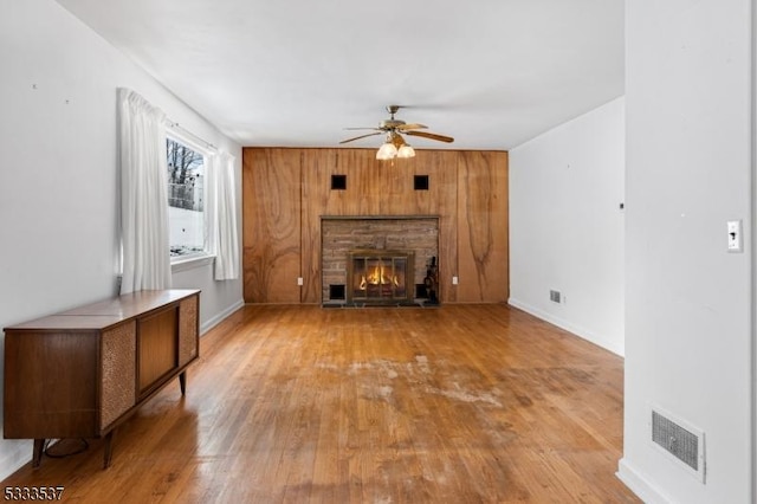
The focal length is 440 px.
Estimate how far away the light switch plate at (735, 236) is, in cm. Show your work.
Opposite edges: (734, 220), (735, 252)
Real size ≈ 10.7 cm
Size in the image = √((735 − 734)² + (252 − 220)²) = 32 px
Distance from the camera = focal length × real size ÷ size in the image = 440 × 10.7 ÷ 32 = 147.1 cm
